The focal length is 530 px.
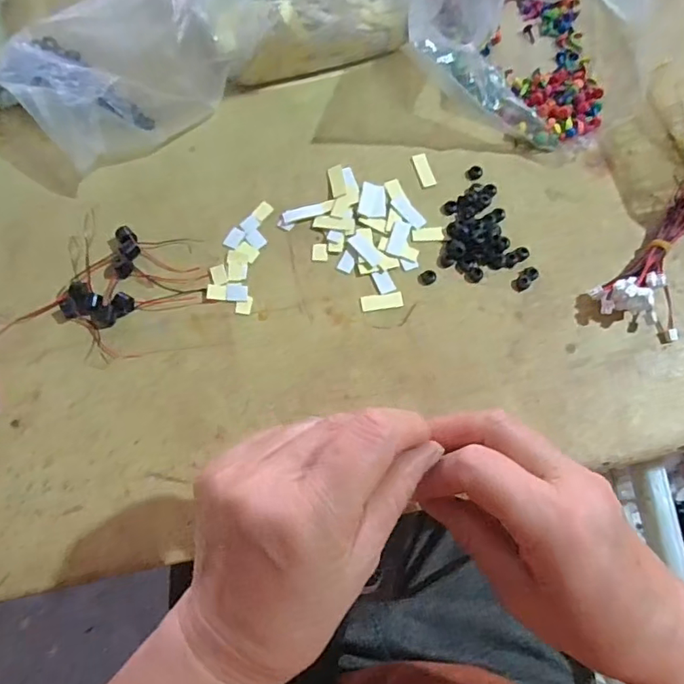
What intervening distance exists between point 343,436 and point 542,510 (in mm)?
83

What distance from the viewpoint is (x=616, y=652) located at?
0.196m

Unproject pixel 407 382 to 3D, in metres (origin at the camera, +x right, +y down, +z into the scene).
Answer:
(0.043, 0.028, 0.347)

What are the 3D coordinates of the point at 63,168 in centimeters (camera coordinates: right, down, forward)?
(-20.5, -12.6, 39.9)

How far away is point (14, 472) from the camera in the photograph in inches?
12.63

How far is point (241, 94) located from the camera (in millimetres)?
422

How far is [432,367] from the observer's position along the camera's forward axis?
35.1cm

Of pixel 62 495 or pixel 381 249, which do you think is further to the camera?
pixel 381 249

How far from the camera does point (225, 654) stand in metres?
0.187

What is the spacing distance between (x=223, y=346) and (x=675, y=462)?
66.3 cm

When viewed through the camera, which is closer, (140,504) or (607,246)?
(140,504)

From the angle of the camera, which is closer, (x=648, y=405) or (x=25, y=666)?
(x=648, y=405)

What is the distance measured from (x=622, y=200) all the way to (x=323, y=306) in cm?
23.2

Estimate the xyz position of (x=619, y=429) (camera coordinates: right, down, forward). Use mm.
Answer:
(177, 57, 336)

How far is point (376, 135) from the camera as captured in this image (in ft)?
1.360

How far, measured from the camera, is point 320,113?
1.382ft

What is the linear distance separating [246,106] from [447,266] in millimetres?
197

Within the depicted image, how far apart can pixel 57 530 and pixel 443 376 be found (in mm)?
260

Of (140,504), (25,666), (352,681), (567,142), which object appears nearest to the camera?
(140,504)

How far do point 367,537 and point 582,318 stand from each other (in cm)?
23.8

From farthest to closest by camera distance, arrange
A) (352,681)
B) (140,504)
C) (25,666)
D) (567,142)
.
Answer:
1. (25,666)
2. (567,142)
3. (352,681)
4. (140,504)

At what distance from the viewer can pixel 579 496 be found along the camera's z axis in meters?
0.201

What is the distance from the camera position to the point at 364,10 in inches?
16.76
